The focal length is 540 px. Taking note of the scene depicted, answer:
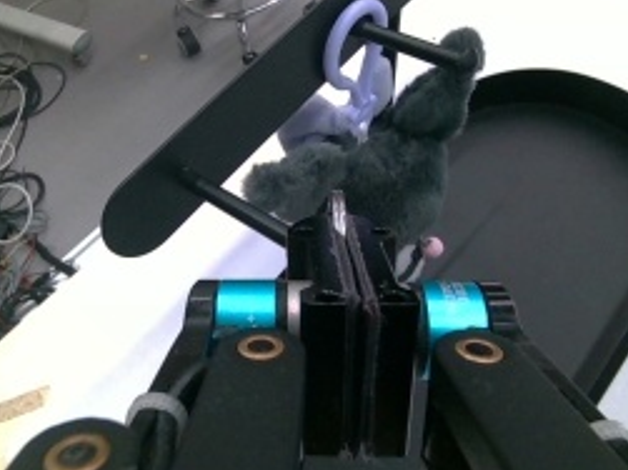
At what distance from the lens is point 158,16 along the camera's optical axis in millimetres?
1432

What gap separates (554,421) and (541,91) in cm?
32.9

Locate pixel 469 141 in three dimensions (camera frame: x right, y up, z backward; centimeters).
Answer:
(9.8, 6.0, -35.1)

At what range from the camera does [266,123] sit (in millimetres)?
152

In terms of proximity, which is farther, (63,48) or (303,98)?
(63,48)

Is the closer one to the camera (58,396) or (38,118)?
(58,396)

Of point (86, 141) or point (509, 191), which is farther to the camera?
point (86, 141)

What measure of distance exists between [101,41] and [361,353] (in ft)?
5.079

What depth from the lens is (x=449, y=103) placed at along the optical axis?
7.74 inches

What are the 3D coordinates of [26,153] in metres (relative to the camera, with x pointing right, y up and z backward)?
(-0.688, 0.195, -1.252)

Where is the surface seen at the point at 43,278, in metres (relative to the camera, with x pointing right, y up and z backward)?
(-0.556, -0.090, -1.081)

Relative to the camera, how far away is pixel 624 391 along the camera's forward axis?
271 mm

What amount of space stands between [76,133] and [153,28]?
367 millimetres

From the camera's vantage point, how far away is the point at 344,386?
0.269 ft

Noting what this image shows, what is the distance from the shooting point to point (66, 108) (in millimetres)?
1305

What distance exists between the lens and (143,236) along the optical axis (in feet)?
0.443

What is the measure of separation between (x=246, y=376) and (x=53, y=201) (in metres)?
1.251

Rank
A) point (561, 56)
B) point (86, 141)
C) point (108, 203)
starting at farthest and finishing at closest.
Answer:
point (86, 141), point (561, 56), point (108, 203)

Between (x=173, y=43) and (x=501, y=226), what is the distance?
49.10 inches

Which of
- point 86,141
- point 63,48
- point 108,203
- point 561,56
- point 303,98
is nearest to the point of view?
point 108,203

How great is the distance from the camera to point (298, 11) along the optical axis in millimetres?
1359

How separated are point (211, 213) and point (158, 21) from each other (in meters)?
1.245

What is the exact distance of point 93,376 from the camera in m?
0.318
